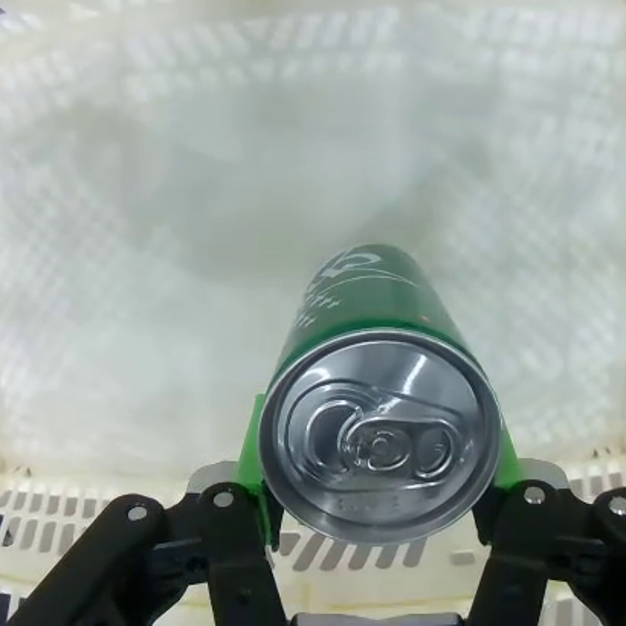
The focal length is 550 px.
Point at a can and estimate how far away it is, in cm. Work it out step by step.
Pixel: (382, 442)
Edges: (262, 468), (465, 346)
Apparent span = sqrt((465 - 262)^2 + (468 - 346)^2) = 237 px
Actual span: about 4.8 cm
Depth = focal length * actual span / apparent span = 550 * 4.8 / 237 = 11.1 cm
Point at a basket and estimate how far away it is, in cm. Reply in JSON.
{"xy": [132, 107], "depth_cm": 23.2}
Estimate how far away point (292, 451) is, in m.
0.108
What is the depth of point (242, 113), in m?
0.232
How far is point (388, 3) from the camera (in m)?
0.217
